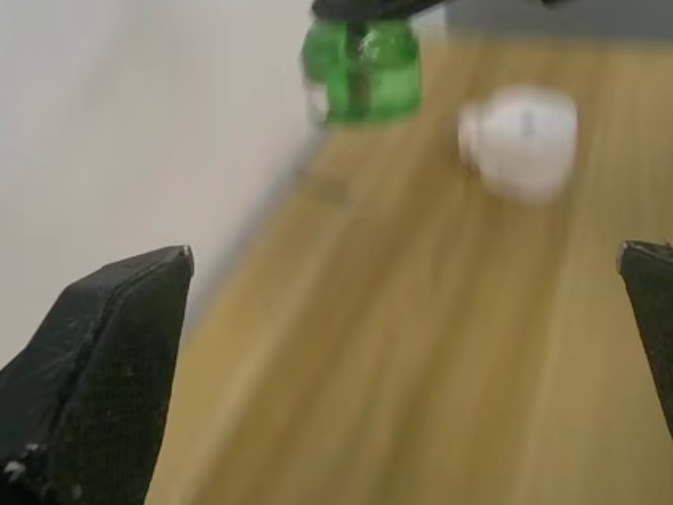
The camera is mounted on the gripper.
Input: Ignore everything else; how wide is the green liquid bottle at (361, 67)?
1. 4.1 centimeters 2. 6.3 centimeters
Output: 1
